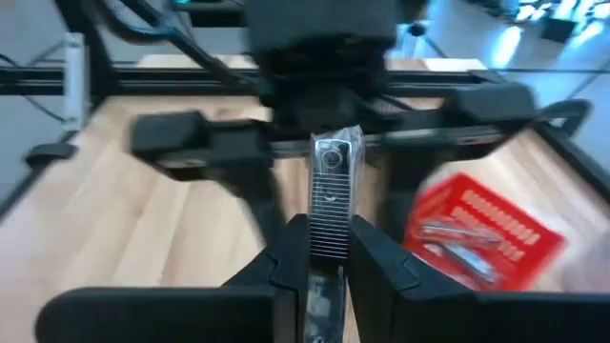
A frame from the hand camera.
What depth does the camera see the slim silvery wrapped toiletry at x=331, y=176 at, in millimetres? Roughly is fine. approximately 99 mm
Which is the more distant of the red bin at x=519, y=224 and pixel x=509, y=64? pixel x=509, y=64
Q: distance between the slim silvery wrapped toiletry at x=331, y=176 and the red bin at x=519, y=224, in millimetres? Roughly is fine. approximately 291 mm
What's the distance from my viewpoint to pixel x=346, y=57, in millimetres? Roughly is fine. approximately 123 mm
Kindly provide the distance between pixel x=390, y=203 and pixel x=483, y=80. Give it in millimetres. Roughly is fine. approximately 600 mm
